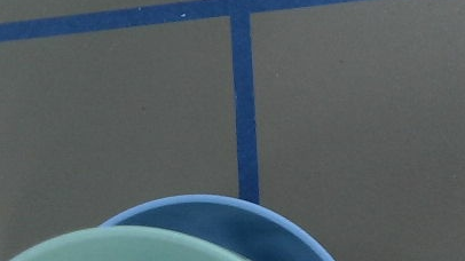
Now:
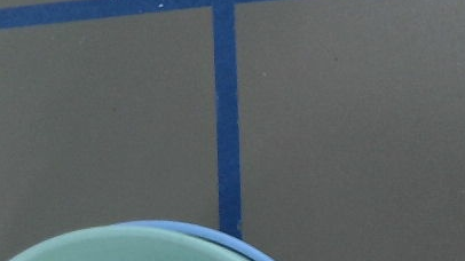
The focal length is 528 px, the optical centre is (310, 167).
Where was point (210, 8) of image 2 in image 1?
[228, 17]
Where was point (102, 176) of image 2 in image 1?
[133, 169]
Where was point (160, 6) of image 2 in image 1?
[183, 16]
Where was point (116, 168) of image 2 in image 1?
[145, 162]
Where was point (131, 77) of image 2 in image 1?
[157, 80]
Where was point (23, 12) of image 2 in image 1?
[57, 22]
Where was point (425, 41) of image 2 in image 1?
[420, 45]
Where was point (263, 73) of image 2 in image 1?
[277, 75]
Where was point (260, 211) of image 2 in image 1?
[276, 197]
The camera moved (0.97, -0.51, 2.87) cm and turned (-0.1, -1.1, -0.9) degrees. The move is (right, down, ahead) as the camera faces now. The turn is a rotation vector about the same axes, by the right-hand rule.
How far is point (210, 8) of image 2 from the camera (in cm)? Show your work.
Match in image 1: (228, 17)
Lens distortion: small
Corrected for the turn = (228, 17) rotated by (0.1, 1.1, 0.9) degrees = (241, 15)
Disparity in x = 241 − 210 = 31 px
Pixels from centre = 241 − 310 = -69 px
Depth = (focal length × move right − pixels from centre × move ahead) / disparity = (528 × 0.97 − (-69) × 2.87) / 31 = (512.16 − (-198.03)) / 31 = 710.19 / 31 = 22.9 cm
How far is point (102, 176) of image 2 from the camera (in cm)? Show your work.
Match in image 1: (133, 169)
Lens distortion: small
Corrected for the turn = (133, 169) rotated by (0.1, 1.1, 0.9) degrees = (144, 165)
Disparity in x = 144 − 102 = 42 px
Pixels from centre = 144 − 310 = -166 px
Depth = (focal length × move right − pixels from centre × move ahead) / disparity = (528 × 0.97 − (-166) × 2.87) / 42 = (512.16 − (-476.42)) / 42 = 988.58 / 42 = 23.5 cm
